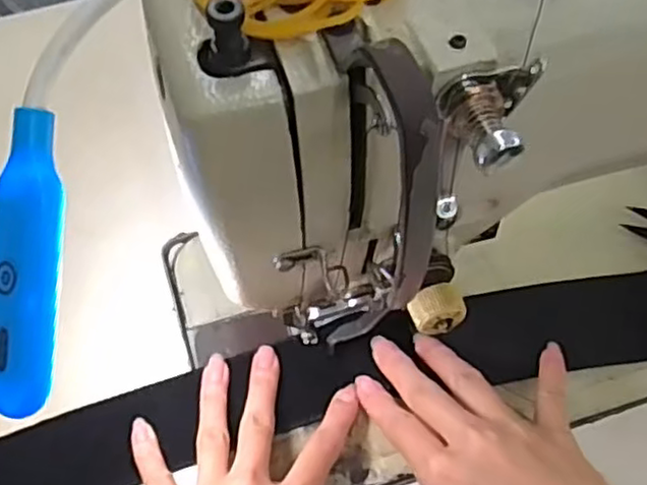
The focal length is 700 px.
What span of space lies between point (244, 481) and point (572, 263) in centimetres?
22.5

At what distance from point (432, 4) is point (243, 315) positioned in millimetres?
234

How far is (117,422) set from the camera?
1.177 ft

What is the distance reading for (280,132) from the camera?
0.641 feet

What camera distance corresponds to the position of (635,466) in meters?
0.35

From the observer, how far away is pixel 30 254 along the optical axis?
22.2 cm

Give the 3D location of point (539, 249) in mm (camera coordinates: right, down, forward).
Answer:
(126, 6, 415)

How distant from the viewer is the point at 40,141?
22.9cm

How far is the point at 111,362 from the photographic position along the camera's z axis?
14.95 inches

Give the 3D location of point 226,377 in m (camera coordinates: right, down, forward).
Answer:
(-0.052, 0.073, 0.367)

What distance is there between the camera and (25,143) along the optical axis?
8.95 inches

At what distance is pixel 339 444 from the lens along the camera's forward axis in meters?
0.34

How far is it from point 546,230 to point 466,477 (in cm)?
19.1

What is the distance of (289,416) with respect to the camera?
1.202 ft

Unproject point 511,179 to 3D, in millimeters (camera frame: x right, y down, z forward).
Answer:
(65, -21, 248)
